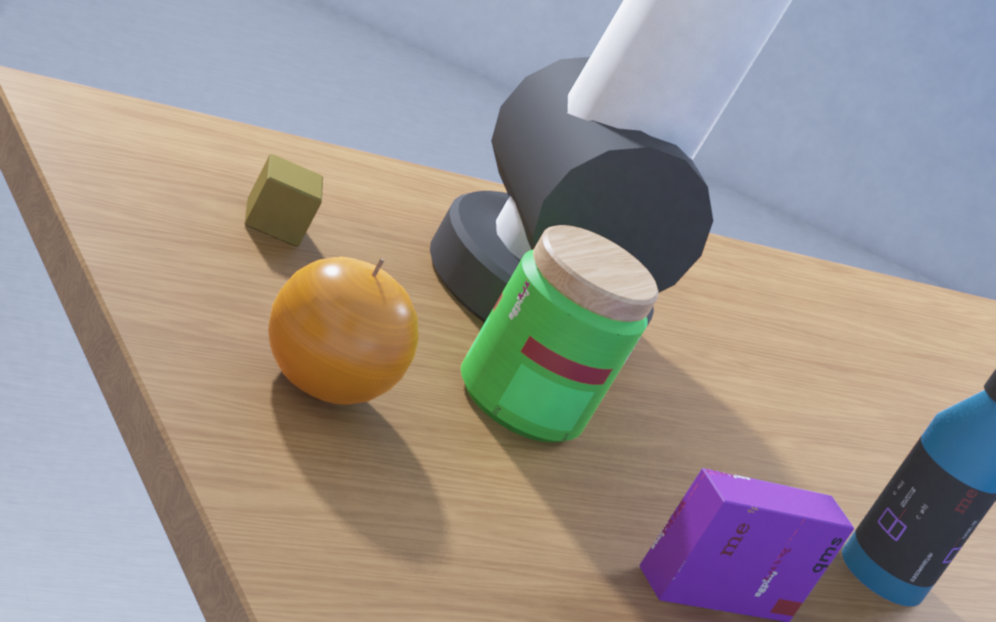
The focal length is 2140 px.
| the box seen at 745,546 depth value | 1086 mm |
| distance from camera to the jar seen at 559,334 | 1133 mm |
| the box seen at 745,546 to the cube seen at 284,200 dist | 331 mm |
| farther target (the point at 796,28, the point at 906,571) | the point at 796,28 |
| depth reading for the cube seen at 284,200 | 1210 mm |
